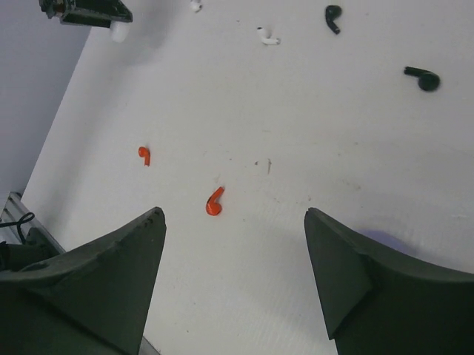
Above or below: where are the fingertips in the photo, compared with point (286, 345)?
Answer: above
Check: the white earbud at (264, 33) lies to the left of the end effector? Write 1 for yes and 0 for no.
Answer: 0
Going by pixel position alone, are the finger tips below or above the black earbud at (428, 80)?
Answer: below
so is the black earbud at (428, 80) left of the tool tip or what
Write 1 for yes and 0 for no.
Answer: 0
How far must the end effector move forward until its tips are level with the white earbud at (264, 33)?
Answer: roughly 264 millimeters
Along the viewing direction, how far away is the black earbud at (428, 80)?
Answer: roughly 223 millimeters
